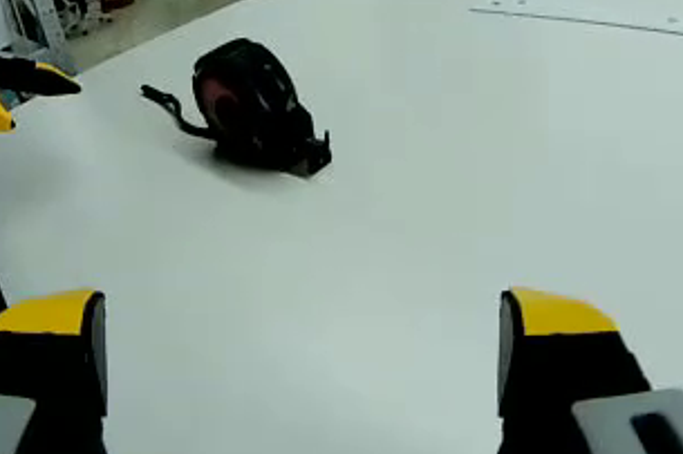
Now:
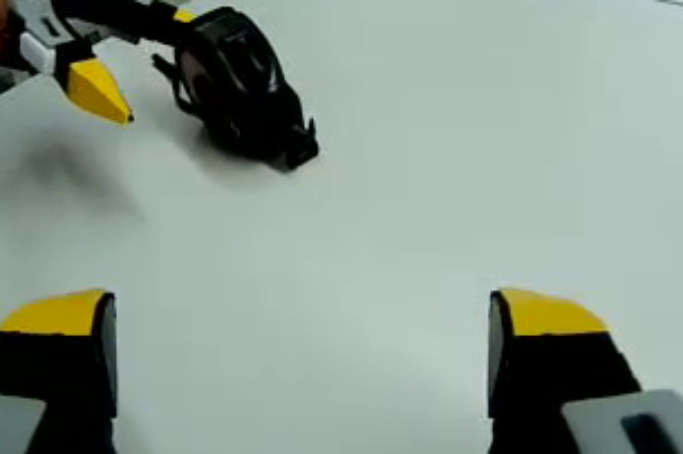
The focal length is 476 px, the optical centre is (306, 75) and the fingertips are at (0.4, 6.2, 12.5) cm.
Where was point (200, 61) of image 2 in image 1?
[225, 85]
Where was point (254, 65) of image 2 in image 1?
[278, 87]
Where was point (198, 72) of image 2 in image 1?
[222, 95]
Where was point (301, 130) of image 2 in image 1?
[315, 142]
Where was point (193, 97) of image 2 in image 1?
[211, 118]
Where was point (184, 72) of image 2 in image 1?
[203, 97]
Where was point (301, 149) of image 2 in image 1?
[318, 158]
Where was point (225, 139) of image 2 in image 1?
[241, 155]
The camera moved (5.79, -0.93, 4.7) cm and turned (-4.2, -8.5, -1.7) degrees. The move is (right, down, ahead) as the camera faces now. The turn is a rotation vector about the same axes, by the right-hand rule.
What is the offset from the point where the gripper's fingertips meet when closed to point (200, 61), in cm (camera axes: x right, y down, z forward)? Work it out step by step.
In image 1: (225, 85)
Lens distortion: small
With the camera's turn undone = (225, 85) rotated by (4.2, 8.5, 1.7) degrees = (297, 49)
Parallax in x = 297 - 200 = 97 px
Pixels from centre = 297 - 306 = -9 px
Depth = (focal length * move right - pixels from centre * move ahead) / parallax = (476 * 5.79 - (-9) * 4.7) / 97 = (2756.04 - (-42.3)) / 97 = 2798.34 / 97 = 28.8 cm
Right of the camera ≈ -6.6 cm
Down from the camera ≈ -0.9 cm
From the fingertips = (right, down, depth) - fingertips = (-6.6, -0.9, 28.8) - (0.4, 6.2, 12.5) = (-7.0, -7.1, 16.3) cm
Between the fingers? no
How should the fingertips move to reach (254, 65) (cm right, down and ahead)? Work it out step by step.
In image 1: (278, 87)
Lens distortion: small
With the camera's turn undone = (278, 87) rotated by (4.2, 8.5, 1.7) degrees = (349, 52)
Parallax in x = 349 - 254 = 95 px
Pixels from centre = 349 - 306 = 43 px
Depth = (focal length * move right - pixels from centre * move ahead) / parallax = (476 * 5.79 - 43 * 4.7) / 95 = (2756.04 - 202.1) / 95 = 2553.94 / 95 = 26.9 cm
Right of the camera = (x - centre x) * depth / focal length = (254 - 306) * 26.9 / 476 = -2.9 cm
Down from the camera = (y - centre y) * depth / focal length = (65 - 75) * 26.9 / 476 = -0.6 cm
From the fingertips = (right, down, depth) - fingertips = (-2.9, -0.6, 26.9) - (0.4, 6.2, 12.5) = (-3.3, -6.8, 14.4) cm
Between the fingers? no
